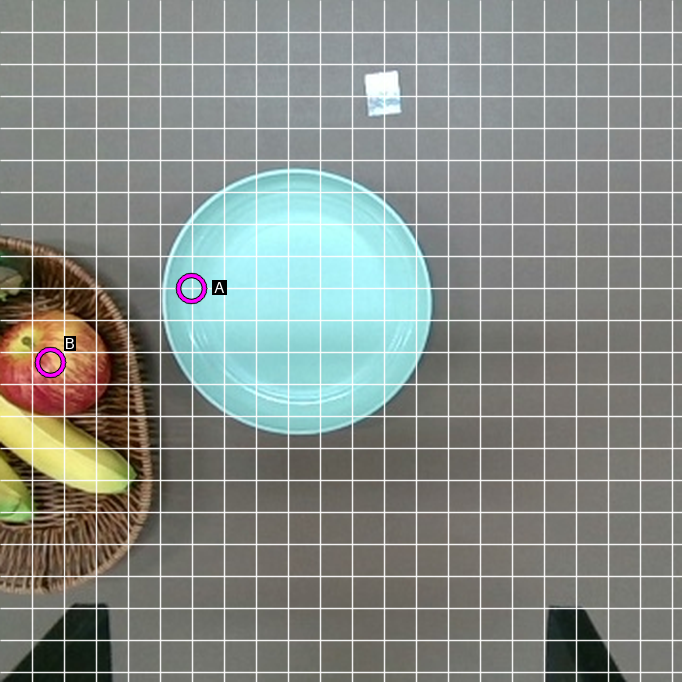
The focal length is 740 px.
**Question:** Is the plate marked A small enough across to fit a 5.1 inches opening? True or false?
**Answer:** False.

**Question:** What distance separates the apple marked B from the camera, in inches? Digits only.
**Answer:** 19.7

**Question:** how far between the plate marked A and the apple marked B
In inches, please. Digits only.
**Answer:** 4.5

